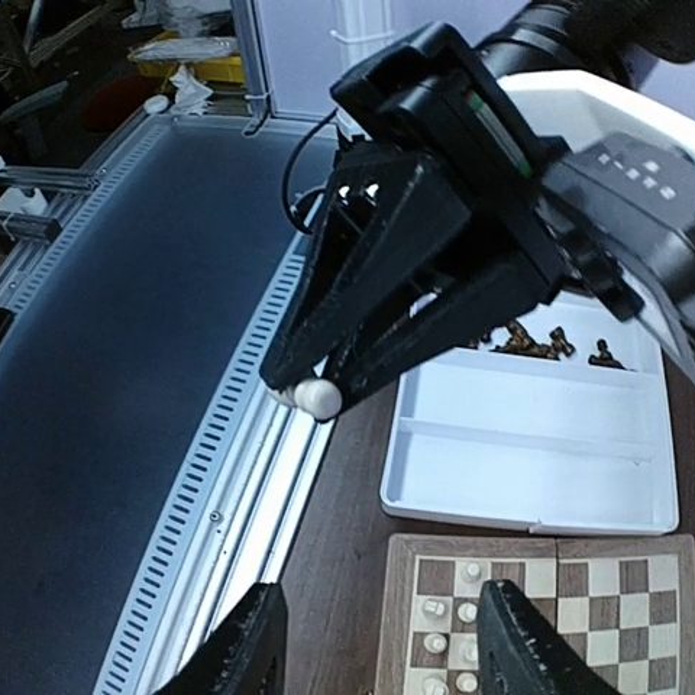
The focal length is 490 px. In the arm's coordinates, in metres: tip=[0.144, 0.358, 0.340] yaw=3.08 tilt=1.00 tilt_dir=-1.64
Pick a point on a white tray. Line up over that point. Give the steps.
White tray: pixel (507, 440)
Where the gripper would land: (377, 626)
Error right in the picture ≈ 0.124 m
Error up in the picture ≈ 0.165 m
Picture right, in the arm's axes = (cos(yaw), sin(yaw)) = (cos(3.08), sin(3.08)) = (-0.998, 0.062)
Picture up, in the arm's axes = (-sin(yaw), cos(yaw)) = (-0.062, -0.998)
Move = error right · picture right + error up · picture up = 0.124 · (-0.998, 0.062) + 0.165 · (-0.062, -0.998) = (-0.134, -0.157) m
Target = tip + move = (0.144, 0.358) + (-0.134, -0.157) = (0.010, 0.201) m
Length of the move = √((-0.134)² + (-0.157)²) = 0.206 m
Lined up before moving (within 0.02 m)? 0.206 ≥ 0.02, so no
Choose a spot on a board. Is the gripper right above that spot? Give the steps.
Board: pixel (620, 600)
Where the gripper would land: (377, 626)
Error right in the picture ≈ 0.207 m
Error up in the picture ≈ 0.002 m
Picture right, in the arm's axes = (cos(yaw), sin(yaw)) = (cos(3.08), sin(3.08)) = (-0.998, 0.062)
Picture up, in the arm's axes = (-sin(yaw), cos(yaw)) = (-0.062, -0.998)
Move = error right · picture right + error up · picture up = 0.207 · (-0.998, 0.062) + 0.002 · (-0.062, -0.998) = (-0.207, 0.011) m
Target = tip + move = (0.144, 0.358) + (-0.207, 0.011) = (-0.063, 0.369) m
Length of the move = √((-0.207)² + 0.011²) = 0.207 m
Lined up (within 0.02 m)? 0.207 ≥ 0.02, so no
